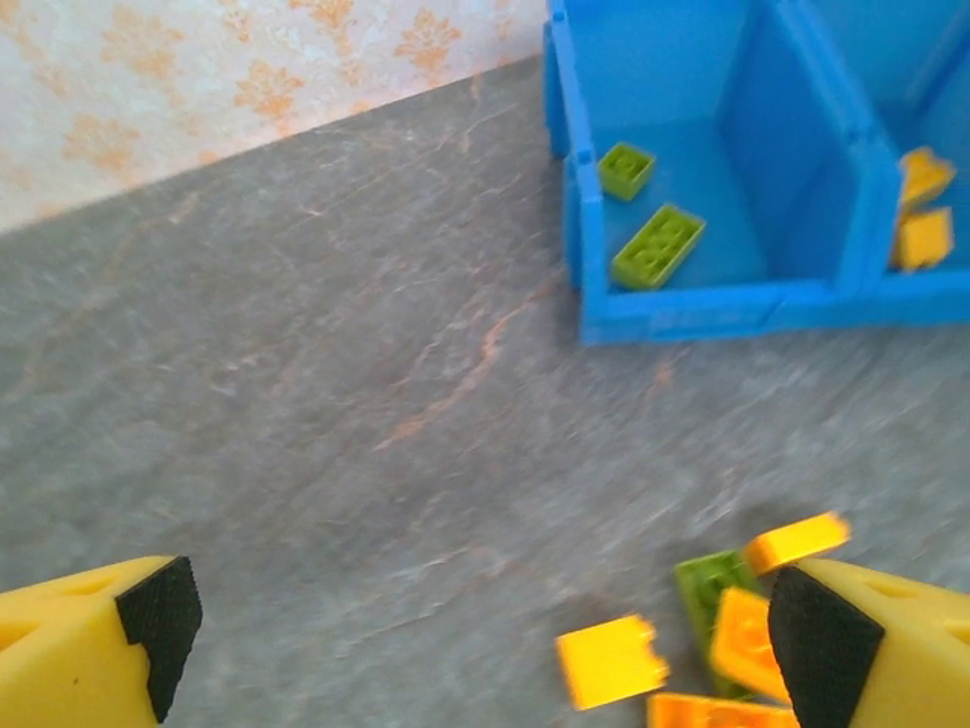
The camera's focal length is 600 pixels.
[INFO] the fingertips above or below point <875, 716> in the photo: above
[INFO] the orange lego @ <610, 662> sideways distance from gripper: right: 5.8 centimeters
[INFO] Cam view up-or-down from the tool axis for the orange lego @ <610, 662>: down
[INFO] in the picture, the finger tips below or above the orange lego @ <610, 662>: above
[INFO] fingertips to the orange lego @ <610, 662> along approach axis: 11.8 centimeters
